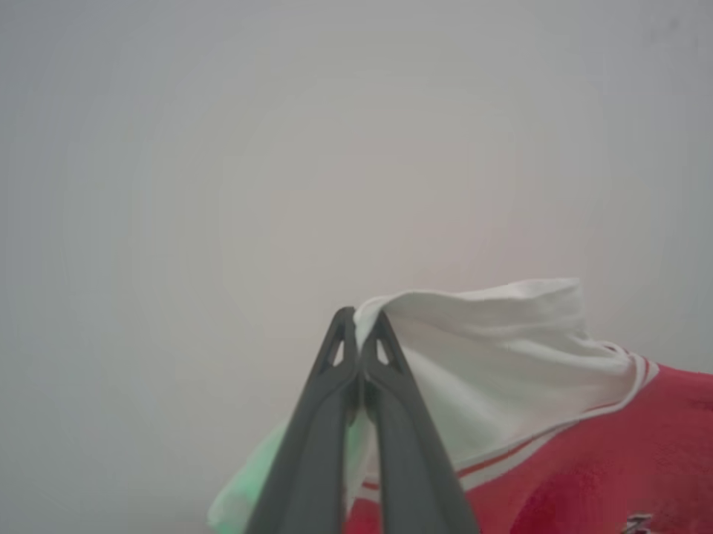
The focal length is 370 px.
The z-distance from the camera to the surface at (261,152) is 33.5 centimetres.
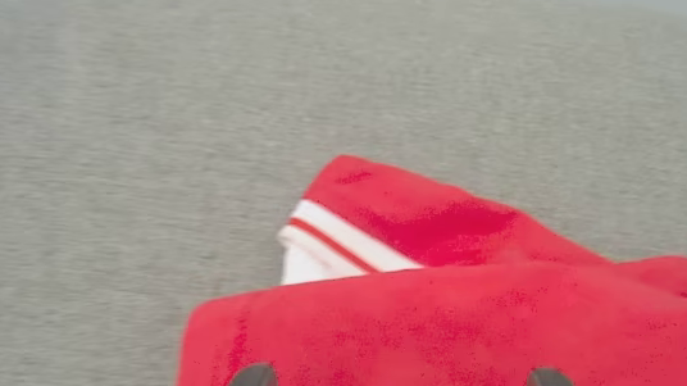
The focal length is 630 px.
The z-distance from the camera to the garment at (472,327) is 16.9 centimetres.
